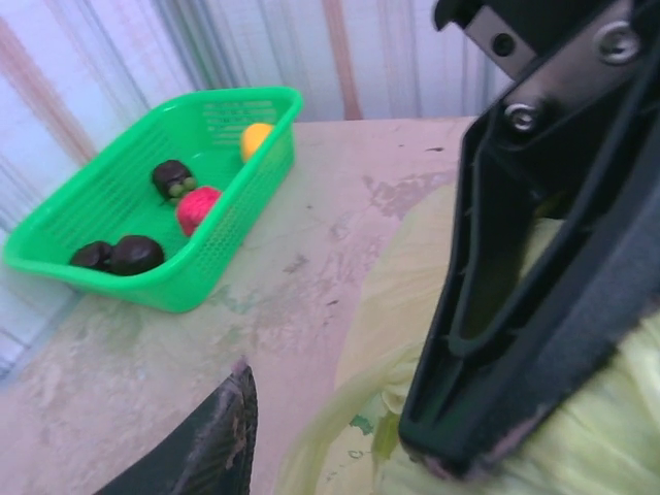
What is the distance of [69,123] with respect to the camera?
0.526m

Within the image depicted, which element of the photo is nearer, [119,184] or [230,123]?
[119,184]

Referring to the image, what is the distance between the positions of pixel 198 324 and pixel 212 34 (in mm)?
526

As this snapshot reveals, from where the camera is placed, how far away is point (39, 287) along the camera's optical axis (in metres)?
0.503

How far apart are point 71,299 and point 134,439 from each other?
0.267 meters

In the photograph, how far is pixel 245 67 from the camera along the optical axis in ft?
2.382

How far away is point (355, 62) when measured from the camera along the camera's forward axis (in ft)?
2.165

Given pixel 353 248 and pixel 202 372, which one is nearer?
pixel 202 372

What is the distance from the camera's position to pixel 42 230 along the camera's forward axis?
48.3 centimetres

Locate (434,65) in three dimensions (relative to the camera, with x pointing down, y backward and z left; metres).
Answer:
(-0.280, -0.624, -0.170)

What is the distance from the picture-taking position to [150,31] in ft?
2.070

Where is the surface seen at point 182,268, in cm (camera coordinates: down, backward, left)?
(2.2, -37.9, 13.6)

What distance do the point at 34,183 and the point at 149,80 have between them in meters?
0.250

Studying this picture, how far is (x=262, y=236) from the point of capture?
0.511m

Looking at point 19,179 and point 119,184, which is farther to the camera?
point 119,184

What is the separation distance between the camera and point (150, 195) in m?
0.613

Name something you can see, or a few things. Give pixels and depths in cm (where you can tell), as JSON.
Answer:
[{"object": "basket", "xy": [222, 243], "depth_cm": 45.5}, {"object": "bag", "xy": [341, 403]}]

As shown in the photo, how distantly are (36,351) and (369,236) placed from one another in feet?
1.341
